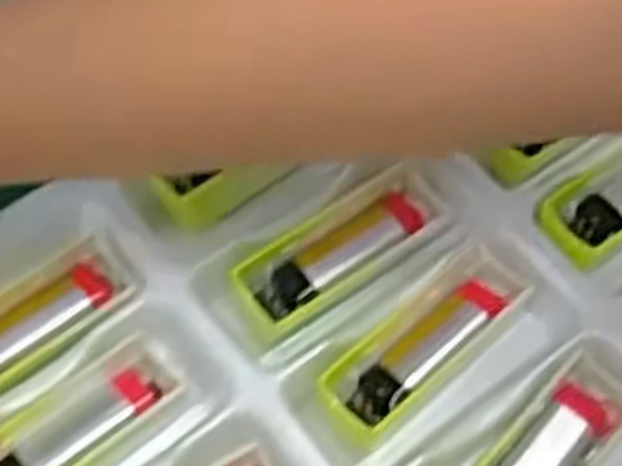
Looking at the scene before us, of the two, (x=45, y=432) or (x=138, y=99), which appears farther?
(x=45, y=432)

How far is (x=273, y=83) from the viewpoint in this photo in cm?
32.1

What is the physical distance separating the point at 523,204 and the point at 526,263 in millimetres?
23

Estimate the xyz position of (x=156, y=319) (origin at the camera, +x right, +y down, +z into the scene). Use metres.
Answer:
(-0.053, 0.030, 0.397)

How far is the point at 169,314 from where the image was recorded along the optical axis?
39.7 centimetres

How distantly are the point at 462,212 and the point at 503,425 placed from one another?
7.8 cm

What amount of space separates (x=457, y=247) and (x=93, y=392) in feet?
0.45

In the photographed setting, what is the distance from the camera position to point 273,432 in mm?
376

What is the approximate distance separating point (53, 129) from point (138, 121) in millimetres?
24

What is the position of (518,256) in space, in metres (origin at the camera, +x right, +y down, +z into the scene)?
(0.073, 0.008, 0.414)

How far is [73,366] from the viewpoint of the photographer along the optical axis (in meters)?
0.39

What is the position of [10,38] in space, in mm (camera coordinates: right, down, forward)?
(-82, -53, 313)

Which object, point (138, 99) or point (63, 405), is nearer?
point (138, 99)

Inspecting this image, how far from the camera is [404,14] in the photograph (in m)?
0.31

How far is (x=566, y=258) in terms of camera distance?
0.42m

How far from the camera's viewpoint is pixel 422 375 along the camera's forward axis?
0.39 metres

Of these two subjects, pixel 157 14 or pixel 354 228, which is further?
pixel 354 228

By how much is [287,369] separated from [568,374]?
3.68 inches

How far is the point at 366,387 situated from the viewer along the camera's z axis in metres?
0.39

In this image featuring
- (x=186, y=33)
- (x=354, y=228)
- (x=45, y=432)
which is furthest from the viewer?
(x=354, y=228)

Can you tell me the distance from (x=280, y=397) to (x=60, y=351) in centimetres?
7.6

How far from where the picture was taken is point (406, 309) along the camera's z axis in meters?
0.40

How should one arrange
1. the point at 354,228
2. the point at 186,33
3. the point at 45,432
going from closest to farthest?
the point at 186,33 → the point at 45,432 → the point at 354,228
